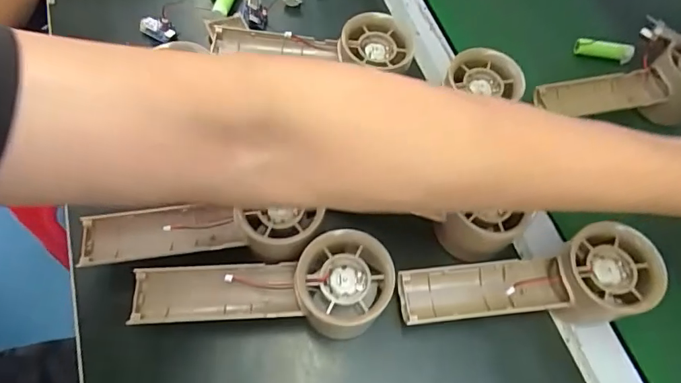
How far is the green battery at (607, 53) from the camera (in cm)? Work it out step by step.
Edge pixels: (574, 46), (633, 55)
True size ≈ 5.6 cm
Apparent size = √((633 - 574)² + (55 - 46)²) = 60 px
Focal length ≈ 470 px
Distance = focal length × true size / apparent size = 470 × 5.6 / 60 = 43.9 cm
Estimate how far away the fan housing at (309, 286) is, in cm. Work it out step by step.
Edge pixels: (134, 270), (394, 290)
True size ≈ 15.7 cm
Apparent size = √((394 - 134)² + (290 - 270)²) = 261 px
Distance = focal length × true size / apparent size = 470 × 15.7 / 261 = 28.3 cm
